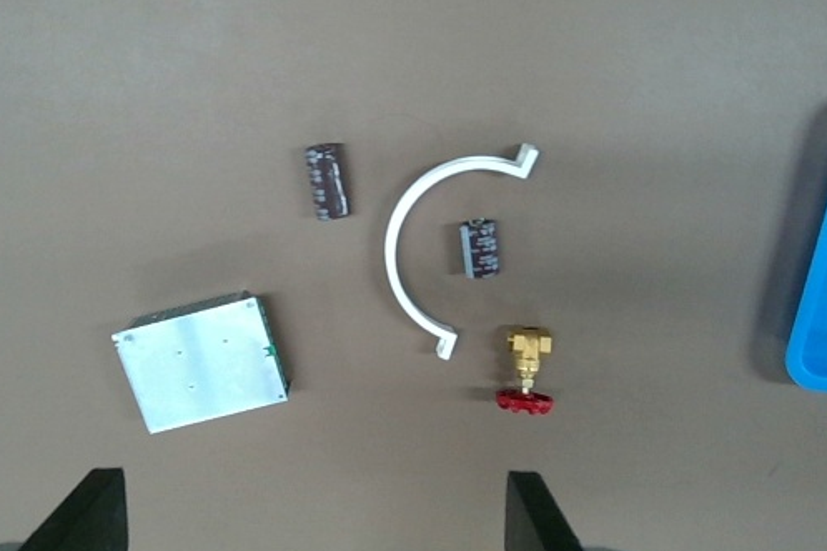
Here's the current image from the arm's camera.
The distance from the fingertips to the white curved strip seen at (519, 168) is 0.422 m.
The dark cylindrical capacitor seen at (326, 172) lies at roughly 0.537 m from the camera.
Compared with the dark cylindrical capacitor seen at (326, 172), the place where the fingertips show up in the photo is lower.
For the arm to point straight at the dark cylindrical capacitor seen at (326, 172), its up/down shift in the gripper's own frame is 0.105 m up.
